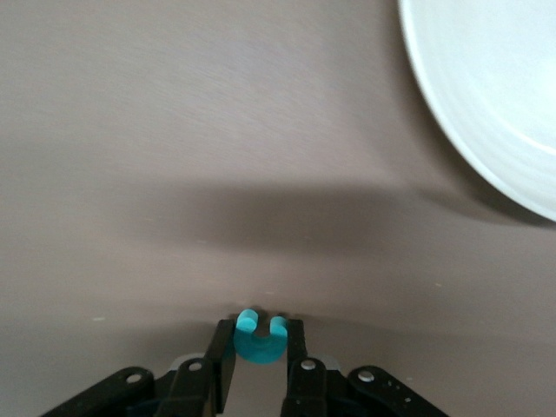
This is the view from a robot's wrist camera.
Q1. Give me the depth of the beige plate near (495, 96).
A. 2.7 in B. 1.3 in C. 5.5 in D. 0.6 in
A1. C. 5.5 in

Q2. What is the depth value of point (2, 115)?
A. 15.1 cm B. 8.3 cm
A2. A. 15.1 cm

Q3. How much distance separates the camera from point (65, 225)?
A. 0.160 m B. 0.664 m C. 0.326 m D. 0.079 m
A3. A. 0.160 m

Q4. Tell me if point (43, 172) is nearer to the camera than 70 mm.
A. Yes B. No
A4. B. No

